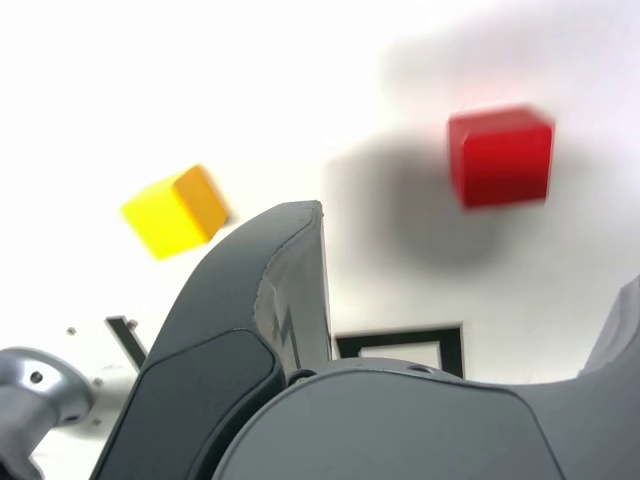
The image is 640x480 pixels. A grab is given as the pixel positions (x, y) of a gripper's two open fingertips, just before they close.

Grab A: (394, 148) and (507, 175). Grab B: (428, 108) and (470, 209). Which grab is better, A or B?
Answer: B

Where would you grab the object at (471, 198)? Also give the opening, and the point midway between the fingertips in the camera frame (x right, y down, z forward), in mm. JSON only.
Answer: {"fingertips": [[487, 65], [488, 221]], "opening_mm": 87, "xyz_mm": [92, -48, 210]}

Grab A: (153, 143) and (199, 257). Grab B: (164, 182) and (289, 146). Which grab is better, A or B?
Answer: A

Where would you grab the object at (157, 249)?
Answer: [[151, 152], [211, 249]]

